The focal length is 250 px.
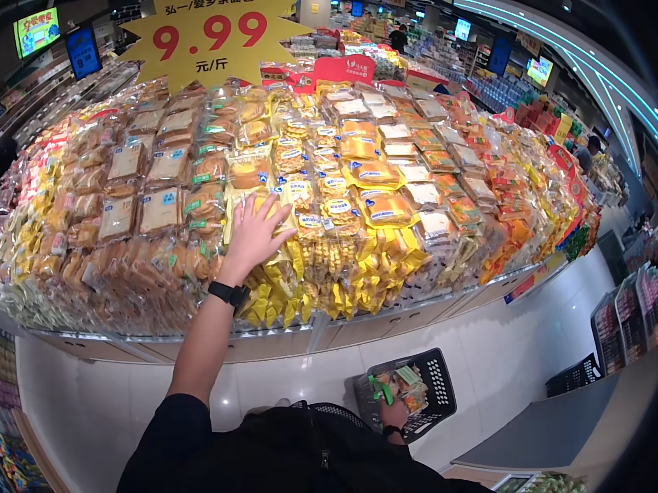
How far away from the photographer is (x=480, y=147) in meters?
0.851

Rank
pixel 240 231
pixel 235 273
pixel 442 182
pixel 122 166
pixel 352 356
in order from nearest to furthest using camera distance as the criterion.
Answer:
pixel 235 273, pixel 240 231, pixel 122 166, pixel 442 182, pixel 352 356

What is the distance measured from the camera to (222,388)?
123.7 cm

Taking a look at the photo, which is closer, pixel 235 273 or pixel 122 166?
pixel 235 273

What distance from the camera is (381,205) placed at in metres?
0.596

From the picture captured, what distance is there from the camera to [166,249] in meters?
0.528

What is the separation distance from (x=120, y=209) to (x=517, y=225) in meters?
1.256

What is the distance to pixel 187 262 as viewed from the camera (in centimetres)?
51.3

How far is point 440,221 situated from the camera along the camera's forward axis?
64.5cm

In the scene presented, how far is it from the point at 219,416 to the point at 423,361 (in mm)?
1174

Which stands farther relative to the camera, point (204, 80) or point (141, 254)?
point (204, 80)

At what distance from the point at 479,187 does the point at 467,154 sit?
0.398 ft

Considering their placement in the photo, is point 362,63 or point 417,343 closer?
point 362,63

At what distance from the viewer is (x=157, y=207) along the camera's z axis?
1.686 ft

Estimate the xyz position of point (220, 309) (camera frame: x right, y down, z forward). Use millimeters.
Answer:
(-179, 106, 384)

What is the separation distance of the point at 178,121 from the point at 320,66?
2.036 ft

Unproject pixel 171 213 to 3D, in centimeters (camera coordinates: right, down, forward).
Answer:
(-37.7, -8.2, 52.3)

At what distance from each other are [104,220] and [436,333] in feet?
6.169

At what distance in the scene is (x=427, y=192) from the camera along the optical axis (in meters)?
0.653

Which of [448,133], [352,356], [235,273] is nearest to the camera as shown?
[235,273]

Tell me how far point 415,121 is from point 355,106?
240 millimetres

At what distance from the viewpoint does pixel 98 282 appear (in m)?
0.425

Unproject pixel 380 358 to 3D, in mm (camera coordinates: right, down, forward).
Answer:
(350, 720, 1507)
